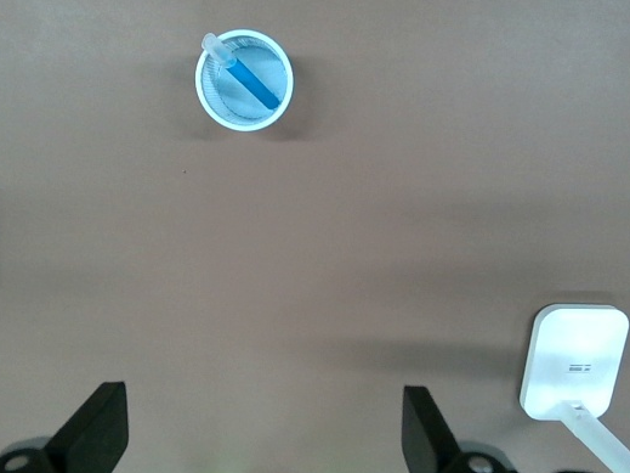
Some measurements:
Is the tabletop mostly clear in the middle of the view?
Yes, mostly clear.
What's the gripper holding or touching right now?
It doesn't appear to be holding anything; the dark fingers are open with nothing between them.
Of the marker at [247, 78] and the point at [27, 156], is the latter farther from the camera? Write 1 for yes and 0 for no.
1
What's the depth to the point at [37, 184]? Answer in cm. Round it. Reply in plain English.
It's 54 cm away.
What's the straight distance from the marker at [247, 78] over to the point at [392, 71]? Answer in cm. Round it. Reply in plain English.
My estimate is 17 cm.
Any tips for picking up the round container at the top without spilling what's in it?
Grip it gently by its sides or rim and keep it upright so nothing tips out.
